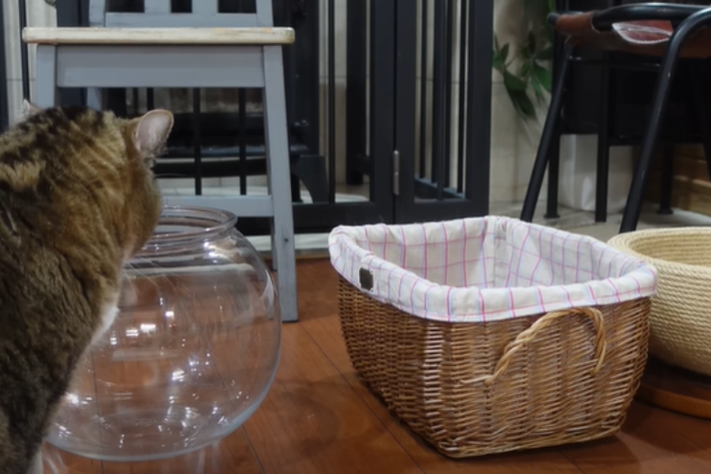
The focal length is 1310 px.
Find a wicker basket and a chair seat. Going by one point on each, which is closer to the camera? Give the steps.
Wicker basket: pixel (494, 329), depth ≈ 141.4 cm
Chair seat: pixel (158, 35), depth ≈ 176.1 cm
Comparison: 141.4 < 176.1
Closer: wicker basket
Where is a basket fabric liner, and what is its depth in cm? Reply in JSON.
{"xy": [487, 268], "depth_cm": 176.5}
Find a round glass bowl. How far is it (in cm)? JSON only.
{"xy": [177, 346], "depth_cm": 149.5}
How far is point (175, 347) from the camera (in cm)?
149.4
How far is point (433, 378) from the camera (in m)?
1.446
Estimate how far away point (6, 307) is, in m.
1.157
